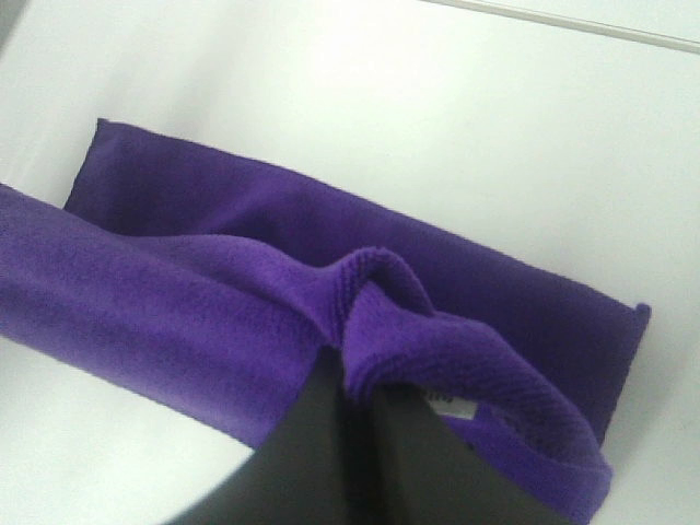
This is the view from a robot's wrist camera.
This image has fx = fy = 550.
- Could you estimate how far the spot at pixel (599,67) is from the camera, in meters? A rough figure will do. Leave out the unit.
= 0.26
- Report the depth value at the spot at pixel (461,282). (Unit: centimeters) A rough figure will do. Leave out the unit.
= 24
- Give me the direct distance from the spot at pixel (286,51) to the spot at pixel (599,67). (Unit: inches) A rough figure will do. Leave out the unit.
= 7
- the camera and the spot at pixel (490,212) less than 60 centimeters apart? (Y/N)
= Y
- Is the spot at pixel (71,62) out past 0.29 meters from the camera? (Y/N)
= Y
